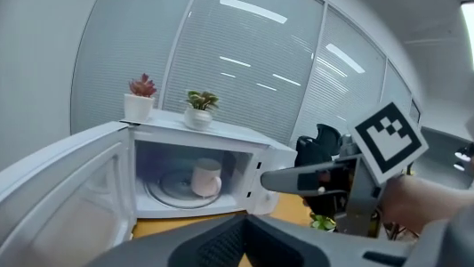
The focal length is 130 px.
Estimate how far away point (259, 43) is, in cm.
86.9
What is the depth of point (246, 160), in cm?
38.7
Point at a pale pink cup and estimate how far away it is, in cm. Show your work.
Position in the image: (205, 178)
Edge pixels: (191, 178), (220, 178)
Apparent size = 220 - 191 = 29 px
Real size ~ 8.3 cm
Depth = focal length * real size / apparent size = 130 * 8.3 / 29 = 37.2 cm
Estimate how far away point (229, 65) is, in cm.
88.8
